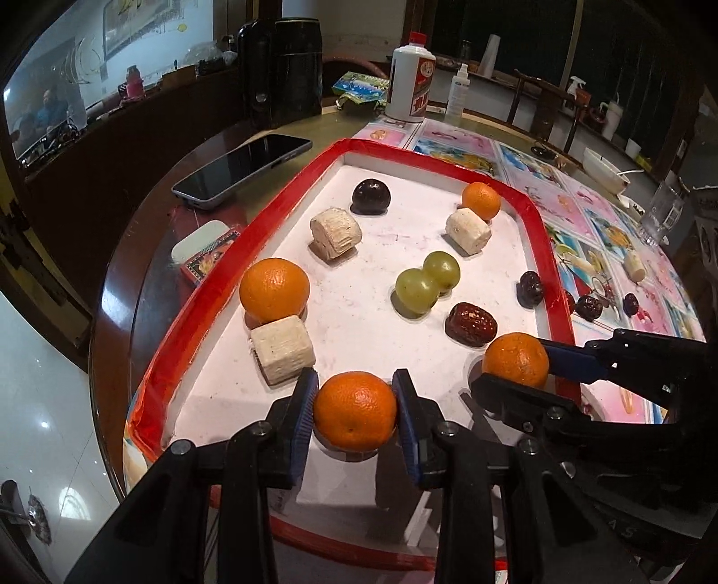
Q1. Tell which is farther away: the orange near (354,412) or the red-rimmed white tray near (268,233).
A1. The red-rimmed white tray

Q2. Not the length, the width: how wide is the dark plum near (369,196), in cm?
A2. 2.9 centimetres

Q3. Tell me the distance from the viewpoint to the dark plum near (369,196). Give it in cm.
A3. 19.8 centimetres

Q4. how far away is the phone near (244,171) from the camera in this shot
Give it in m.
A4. 0.241 metres

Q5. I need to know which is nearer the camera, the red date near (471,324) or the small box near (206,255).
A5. The red date

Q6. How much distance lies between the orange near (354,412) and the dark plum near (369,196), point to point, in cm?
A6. 15.9 centimetres

